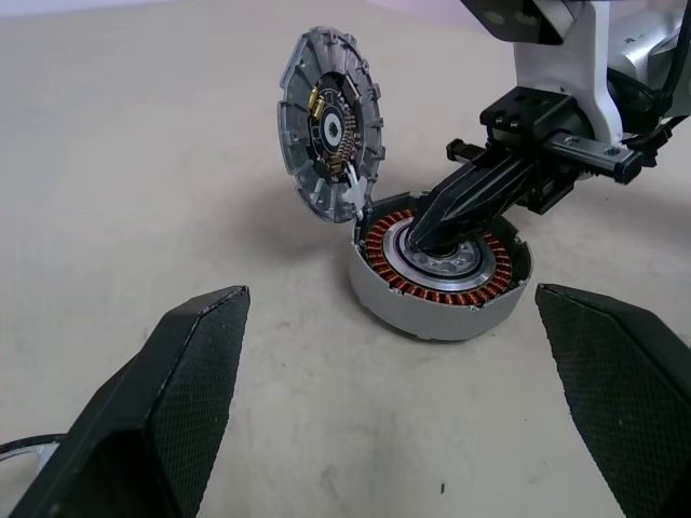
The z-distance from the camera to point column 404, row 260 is 8.0 in.
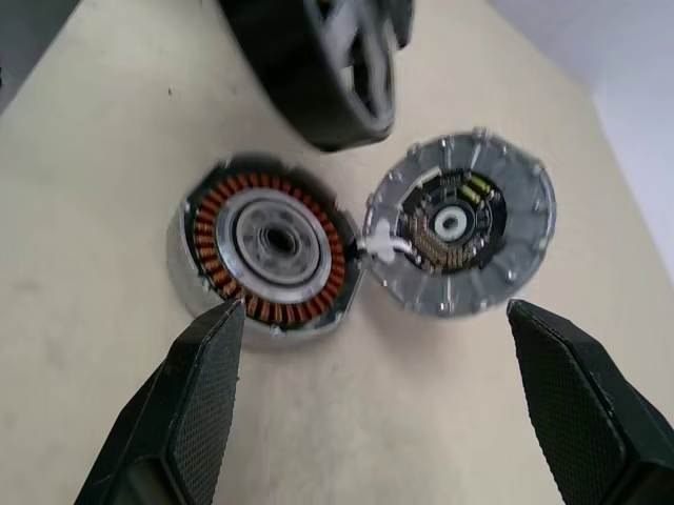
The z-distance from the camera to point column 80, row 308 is 6.0 in.
